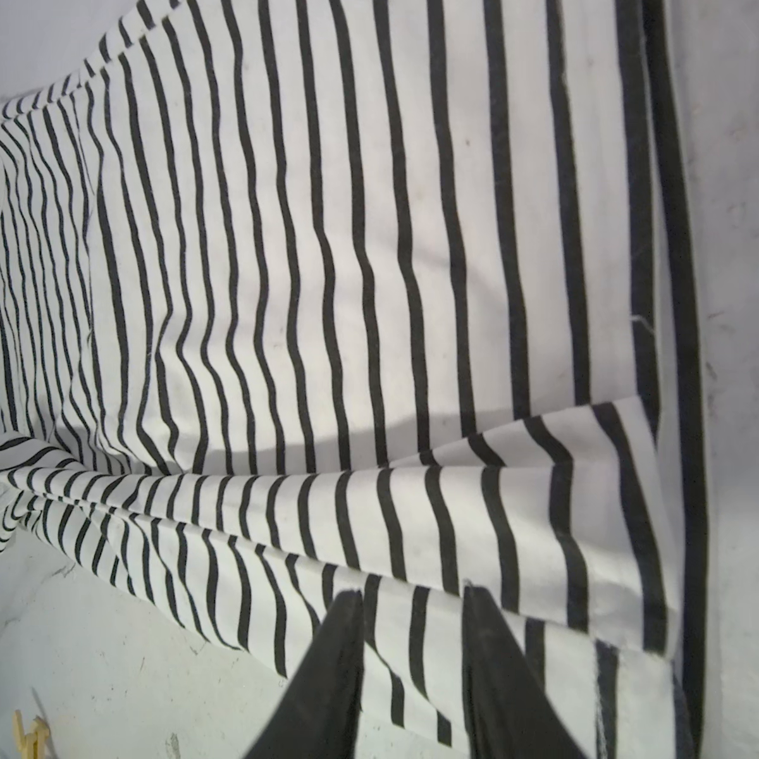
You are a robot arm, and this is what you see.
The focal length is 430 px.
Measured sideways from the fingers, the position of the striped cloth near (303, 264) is 1.6 inches to the left.
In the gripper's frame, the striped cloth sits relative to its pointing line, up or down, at 1.7 inches up.
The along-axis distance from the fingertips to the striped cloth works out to 4.4 inches.
